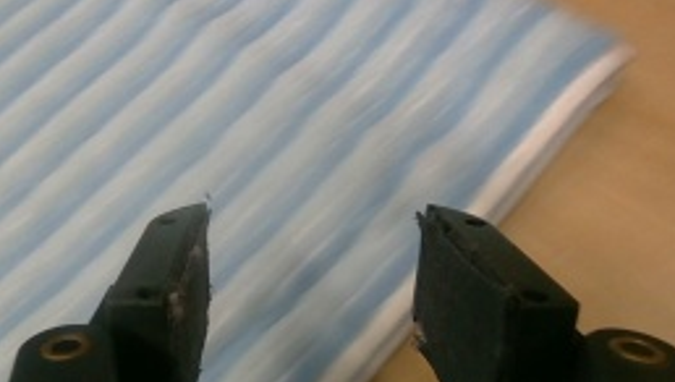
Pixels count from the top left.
**Please report the distance between the lens and the point at (453, 338). Measure in inches. No need to be exact. Answer in a sentence.**
Looking through the camera, the point at (453, 338) is about 4 inches away.

**The towel seen at (30, 121): less than 10 inches from camera? Return a boolean.**
true

**depth of the point at (508, 276)
Measure in inches. No need to be exact. Answer in a sentence.**
The point at (508, 276) has a depth from the camera of 3 inches.

**Camera distance of the point at (545, 349)? Measure in inches. No need to be exact. Answer in a sentence.**
The picture puts the point at (545, 349) at a depth of 3 inches.

**How much distance separates the camera from the point at (393, 317)? Measure in inches. No need to be exact. Answer in a sentence.**
From the viewpoint of this photo, the point at (393, 317) is 6 inches away.

**How far away does the point at (197, 87) sit from the point where this was shot? Measure in inches. No need to be exact. Answer in a sentence.**
Relative to the camera, the point at (197, 87) sits at a depth of 8 inches.

**Checking: how far is the point at (27, 87) from my camera right now? Measure in inches. No need to be exact. Answer in a sentence.**
Along the camera's viewing axis, the point at (27, 87) is 8 inches out.

**What's the distance to the point at (385, 40) from the camera position? Measure in inches. No need to be exact. Answer in a sentence.**
From the lens, the point at (385, 40) is about 8 inches away.

